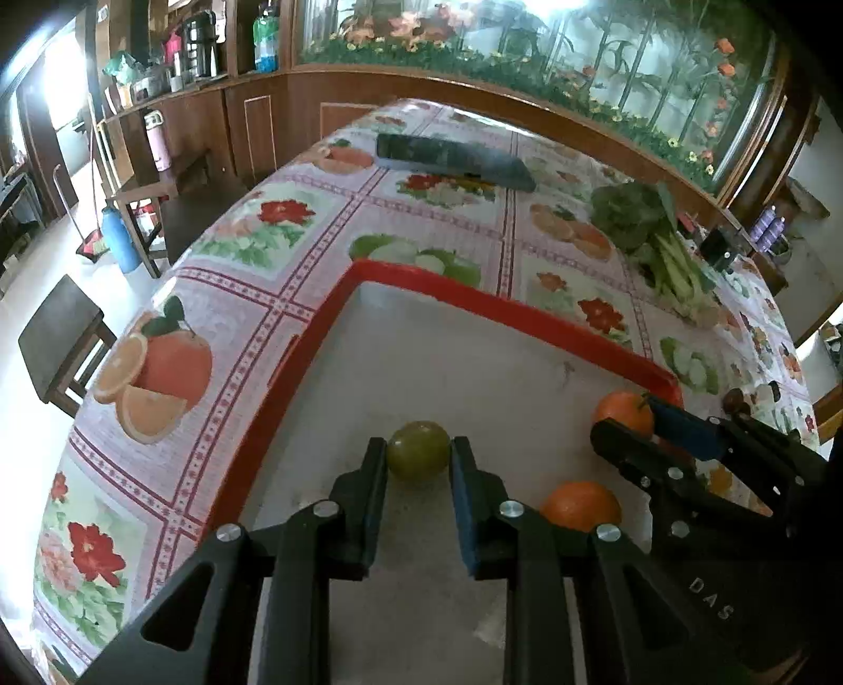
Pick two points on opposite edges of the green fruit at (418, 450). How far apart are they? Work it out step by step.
True span ≈ 2.2 cm
Opposite edges: (418, 421), (418, 481)
Apparent span = 481 - 421 = 60 px
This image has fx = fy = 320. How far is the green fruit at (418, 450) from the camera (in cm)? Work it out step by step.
Distance = focal length * true span / apparent span = 320 * 2.2 / 60 = 11.7 cm
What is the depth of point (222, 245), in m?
0.17
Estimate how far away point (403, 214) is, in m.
0.23
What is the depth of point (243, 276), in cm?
16.6
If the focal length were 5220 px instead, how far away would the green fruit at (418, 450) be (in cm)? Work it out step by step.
Distance = focal length * true span / apparent span = 5220 * 2.2 / 60 = 191.4 cm
